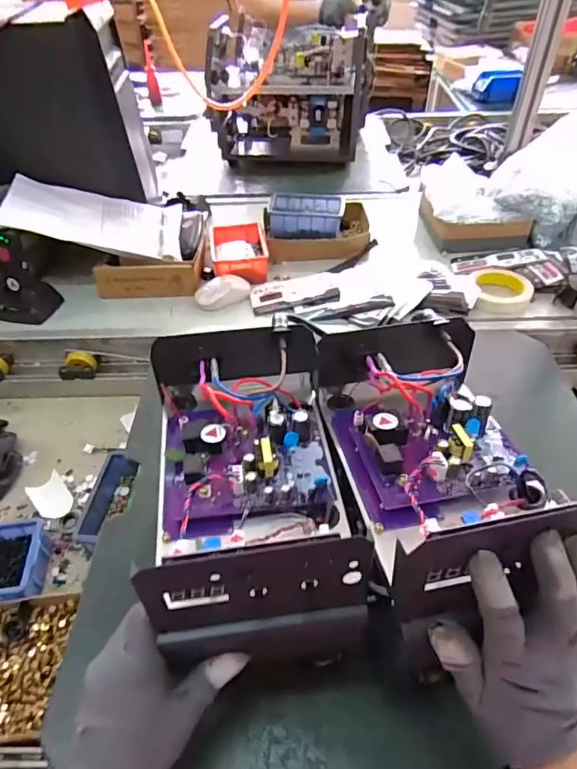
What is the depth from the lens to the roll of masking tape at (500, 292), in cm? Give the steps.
Edge pixels: (479, 292), (534, 292)
Physical size across the line of sight ≈ 9.2 cm
Apparent size = 534 - 479 = 55 px
Focal length ≈ 490 px
Distance from the camera = focal length × physical size / apparent size = 490 × 9.2 / 55 = 82.0 cm
